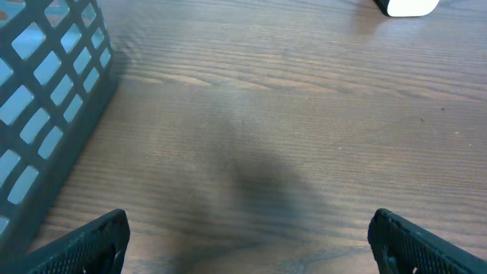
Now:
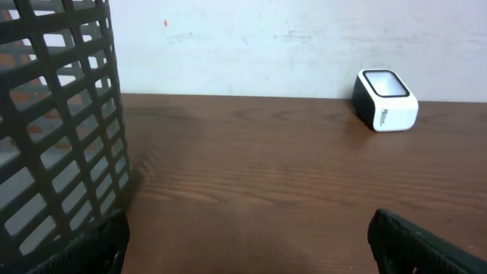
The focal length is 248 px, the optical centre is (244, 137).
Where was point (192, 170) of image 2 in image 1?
[182, 53]
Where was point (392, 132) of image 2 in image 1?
[406, 17]
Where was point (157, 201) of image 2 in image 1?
[146, 84]
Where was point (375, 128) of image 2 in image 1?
[389, 12]
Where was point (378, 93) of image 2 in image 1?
out of view
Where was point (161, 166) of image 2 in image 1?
[147, 47]
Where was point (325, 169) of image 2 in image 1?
[326, 55]
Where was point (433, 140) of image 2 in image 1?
[450, 28]
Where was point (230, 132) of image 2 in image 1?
[224, 11]
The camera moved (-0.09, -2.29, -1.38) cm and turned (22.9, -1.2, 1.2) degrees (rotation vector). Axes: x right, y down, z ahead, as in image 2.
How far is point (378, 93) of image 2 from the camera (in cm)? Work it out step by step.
In image 1: out of view, so can't triangulate
Depth ≈ 45.4 cm
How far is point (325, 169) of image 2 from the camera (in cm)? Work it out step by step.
In image 1: (326, 55)
Lens distortion: small
Corrected for the turn = (326, 55) rotated by (-22.9, 1.2, -1.2) degrees = (327, 155)
Parallax in y = 155 − 169 = -14 px
Pixels from centre = 155 − 137 = 18 px
Depth = (focal length × move down − pixels from centre × move ahead) ÷ parallax = (248 × (-2.29) − 18 × (-1.38)) ÷ (-14) = (-567.92 − (-24.84)) ÷ (-14) = -543.08 ÷ (-14) = 38.8 cm
